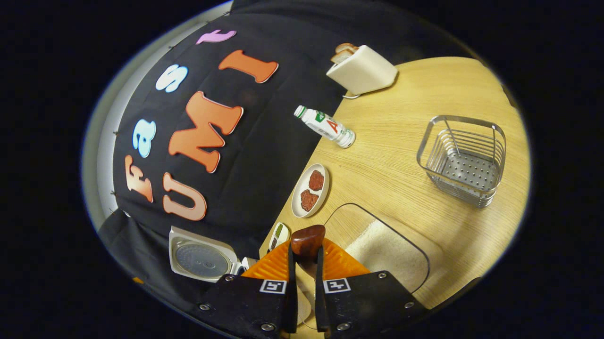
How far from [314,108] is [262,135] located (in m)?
0.292

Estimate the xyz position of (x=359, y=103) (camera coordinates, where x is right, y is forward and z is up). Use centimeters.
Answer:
(20.5, 48.2, 28.8)

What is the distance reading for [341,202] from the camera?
0.371 metres

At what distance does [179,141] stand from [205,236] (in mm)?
695

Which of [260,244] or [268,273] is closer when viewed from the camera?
[268,273]

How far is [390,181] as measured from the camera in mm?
261

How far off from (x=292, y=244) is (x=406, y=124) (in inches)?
13.23

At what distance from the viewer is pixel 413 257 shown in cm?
14.4

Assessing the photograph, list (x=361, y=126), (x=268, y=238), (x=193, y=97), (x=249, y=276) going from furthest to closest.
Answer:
1. (x=268, y=238)
2. (x=193, y=97)
3. (x=361, y=126)
4. (x=249, y=276)

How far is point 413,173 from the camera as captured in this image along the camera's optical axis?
0.217 m

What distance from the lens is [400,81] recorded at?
30.1 centimetres

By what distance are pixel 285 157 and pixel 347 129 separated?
1.260ft

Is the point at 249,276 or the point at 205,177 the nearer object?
the point at 249,276

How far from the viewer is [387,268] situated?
0.170m

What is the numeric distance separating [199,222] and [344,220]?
0.899 meters

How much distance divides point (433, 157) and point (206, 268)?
2.229ft

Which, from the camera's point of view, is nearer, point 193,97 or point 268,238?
point 193,97

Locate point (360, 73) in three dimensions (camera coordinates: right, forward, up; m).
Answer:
(0.168, 0.337, 0.334)

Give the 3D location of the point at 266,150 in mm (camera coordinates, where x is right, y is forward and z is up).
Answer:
(-178, 695, 116)

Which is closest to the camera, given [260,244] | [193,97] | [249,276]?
[249,276]

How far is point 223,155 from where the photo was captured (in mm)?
648

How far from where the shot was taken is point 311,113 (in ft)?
1.249

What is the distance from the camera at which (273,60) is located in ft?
1.781
